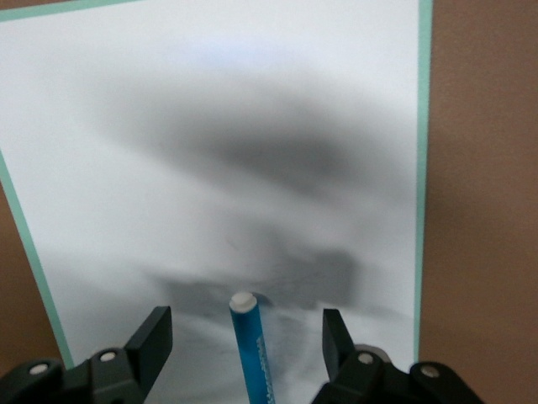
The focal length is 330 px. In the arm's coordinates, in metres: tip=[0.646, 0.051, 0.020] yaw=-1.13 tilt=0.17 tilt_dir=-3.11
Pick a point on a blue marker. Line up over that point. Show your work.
Blue marker: at (250, 350)
Where the gripper would land: (251, 310)
Gap right in the picture ≈ -0.001 m
Gap up in the picture ≈ -0.024 m
Picture right, in the arm's axes = (cos(yaw), sin(yaw)) = (cos(-1.13), sin(-1.13)) = (0.427, -0.904)
Picture up, in the arm's axes = (-sin(yaw), cos(yaw)) = (0.904, 0.427)
Move = gap right × picture right + gap up × picture up = -0.001 × (0.427, -0.904) + (-0.024) × (0.904, 0.427) = (-0.022, -0.009) m
Goal = tip + move = (0.646, 0.051) + (-0.022, -0.009) = (0.624, 0.042) m
Distance to move = √((-0.022)² + (-0.009)²) = 0.024 m
Lined up to begin with (within 0.02 m)? 0.024 ≥ 0.02, so no
